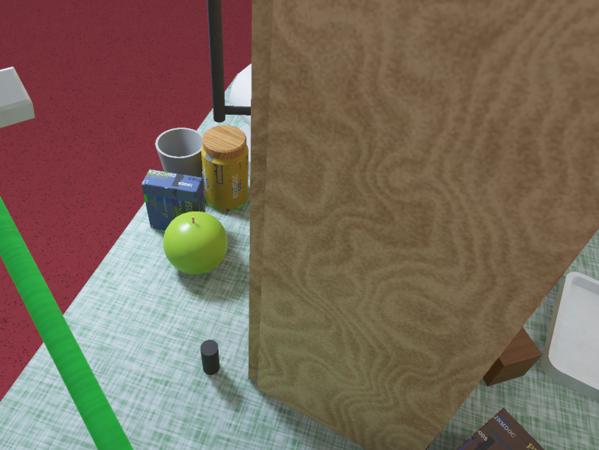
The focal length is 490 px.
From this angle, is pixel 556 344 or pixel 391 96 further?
pixel 556 344

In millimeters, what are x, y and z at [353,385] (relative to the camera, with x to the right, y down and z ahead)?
(47, 139, 428)

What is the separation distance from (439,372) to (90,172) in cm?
159.0

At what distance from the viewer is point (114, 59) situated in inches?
86.40

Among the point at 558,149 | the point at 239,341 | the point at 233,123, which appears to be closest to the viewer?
the point at 558,149

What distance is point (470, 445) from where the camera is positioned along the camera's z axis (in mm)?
441

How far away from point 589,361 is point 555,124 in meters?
0.495

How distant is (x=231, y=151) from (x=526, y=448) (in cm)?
45.5

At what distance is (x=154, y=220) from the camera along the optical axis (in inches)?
26.15

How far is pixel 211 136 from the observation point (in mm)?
644

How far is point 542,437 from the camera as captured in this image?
0.523 meters

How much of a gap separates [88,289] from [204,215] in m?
0.168

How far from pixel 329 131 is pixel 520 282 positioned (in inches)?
5.18

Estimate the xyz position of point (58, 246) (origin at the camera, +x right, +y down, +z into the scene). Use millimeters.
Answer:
(-719, 64, 1465)

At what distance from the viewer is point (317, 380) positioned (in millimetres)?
454

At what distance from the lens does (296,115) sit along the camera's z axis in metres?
0.268

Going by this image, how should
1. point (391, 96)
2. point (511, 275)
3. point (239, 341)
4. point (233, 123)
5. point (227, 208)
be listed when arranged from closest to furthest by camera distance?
1. point (391, 96)
2. point (511, 275)
3. point (239, 341)
4. point (227, 208)
5. point (233, 123)

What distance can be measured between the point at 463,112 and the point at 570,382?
18.51 inches

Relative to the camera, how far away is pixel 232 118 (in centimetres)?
86.4

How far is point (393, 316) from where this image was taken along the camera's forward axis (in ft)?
1.113

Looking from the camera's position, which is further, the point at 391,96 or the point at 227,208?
the point at 227,208

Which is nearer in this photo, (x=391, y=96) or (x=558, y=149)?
(x=558, y=149)

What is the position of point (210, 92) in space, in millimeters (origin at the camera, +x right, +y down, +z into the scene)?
(-378, -558, 2079)
